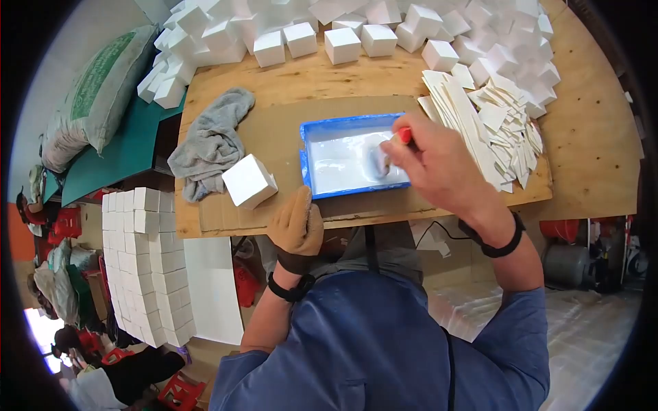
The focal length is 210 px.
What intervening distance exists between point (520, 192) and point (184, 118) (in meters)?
0.91

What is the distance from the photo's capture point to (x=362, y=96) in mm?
412

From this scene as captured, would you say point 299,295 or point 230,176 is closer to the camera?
point 230,176

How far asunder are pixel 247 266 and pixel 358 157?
936 mm

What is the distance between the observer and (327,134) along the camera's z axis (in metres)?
0.36

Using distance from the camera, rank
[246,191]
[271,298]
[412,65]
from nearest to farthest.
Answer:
1. [246,191]
2. [271,298]
3. [412,65]

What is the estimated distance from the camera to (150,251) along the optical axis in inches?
19.86

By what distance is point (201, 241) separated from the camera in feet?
2.00

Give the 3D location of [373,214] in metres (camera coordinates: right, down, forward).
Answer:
(0.077, 0.016, 0.393)

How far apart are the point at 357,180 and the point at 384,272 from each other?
0.893 ft

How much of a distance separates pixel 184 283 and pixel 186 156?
0.53 m

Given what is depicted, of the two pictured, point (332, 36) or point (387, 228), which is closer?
point (332, 36)

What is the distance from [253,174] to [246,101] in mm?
199

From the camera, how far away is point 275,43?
0.36m

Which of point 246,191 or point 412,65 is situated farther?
point 412,65

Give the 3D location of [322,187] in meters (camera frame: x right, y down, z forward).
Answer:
(-0.017, -0.034, 0.373)

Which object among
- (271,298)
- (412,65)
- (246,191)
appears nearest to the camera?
(246,191)

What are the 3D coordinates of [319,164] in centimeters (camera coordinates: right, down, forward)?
(-2.2, -7.5, 37.4)

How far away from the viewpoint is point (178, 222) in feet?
1.31

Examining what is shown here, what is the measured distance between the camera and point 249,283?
102.8 centimetres

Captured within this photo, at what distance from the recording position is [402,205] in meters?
0.38

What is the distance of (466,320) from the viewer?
70.1cm

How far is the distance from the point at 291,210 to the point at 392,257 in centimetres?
32.8
